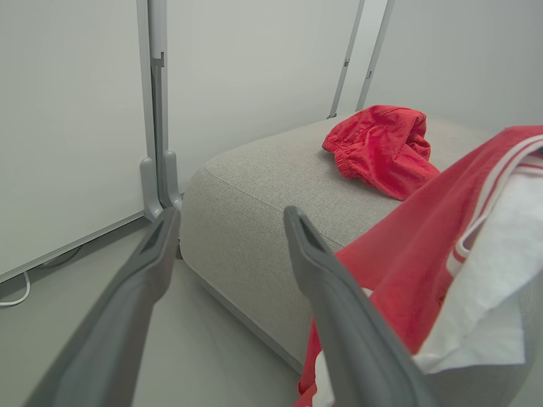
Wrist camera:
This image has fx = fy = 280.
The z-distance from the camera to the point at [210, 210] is nineteen inches.
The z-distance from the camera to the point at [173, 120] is twenty-nine inches.
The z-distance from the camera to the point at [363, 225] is fifteen inches.
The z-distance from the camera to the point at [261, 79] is thirty-seven inches.
